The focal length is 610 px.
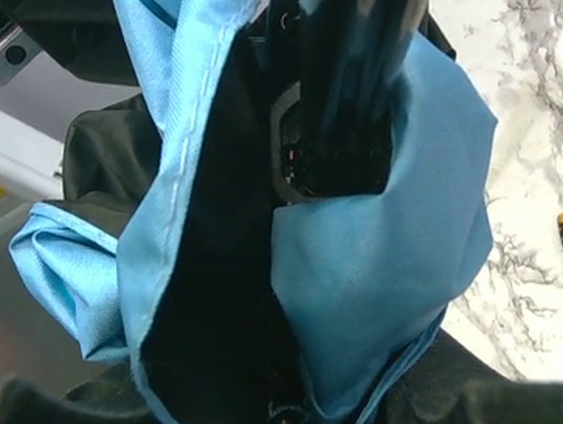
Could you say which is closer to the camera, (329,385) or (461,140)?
(329,385)

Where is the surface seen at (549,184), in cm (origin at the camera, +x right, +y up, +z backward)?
(23.5, 2.4, -51.1)

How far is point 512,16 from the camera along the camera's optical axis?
62.6 centimetres

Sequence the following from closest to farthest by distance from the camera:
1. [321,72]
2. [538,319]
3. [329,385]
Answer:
1. [329,385]
2. [321,72]
3. [538,319]

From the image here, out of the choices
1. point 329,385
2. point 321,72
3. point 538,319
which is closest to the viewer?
point 329,385

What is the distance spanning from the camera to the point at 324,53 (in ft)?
0.208

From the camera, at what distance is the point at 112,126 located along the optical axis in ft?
0.355

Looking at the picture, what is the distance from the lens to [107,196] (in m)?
0.104

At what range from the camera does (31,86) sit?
0.788 meters

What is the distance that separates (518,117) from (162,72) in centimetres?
53.2

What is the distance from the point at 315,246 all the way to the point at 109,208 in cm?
4.1

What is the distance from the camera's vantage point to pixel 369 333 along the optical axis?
73 millimetres

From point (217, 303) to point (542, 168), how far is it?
0.510m

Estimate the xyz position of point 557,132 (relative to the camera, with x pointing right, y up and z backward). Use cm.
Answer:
(25.2, 7.2, -53.2)

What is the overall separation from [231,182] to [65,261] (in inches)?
1.27

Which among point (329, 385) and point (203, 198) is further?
point (203, 198)

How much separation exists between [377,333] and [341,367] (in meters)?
0.010

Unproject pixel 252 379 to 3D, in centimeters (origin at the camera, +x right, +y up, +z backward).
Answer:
(-0.4, -2.2, -8.0)

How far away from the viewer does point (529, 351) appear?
0.454 meters

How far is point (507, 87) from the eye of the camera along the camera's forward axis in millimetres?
584

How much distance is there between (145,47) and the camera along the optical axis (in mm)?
96

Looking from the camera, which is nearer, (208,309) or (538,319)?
(208,309)
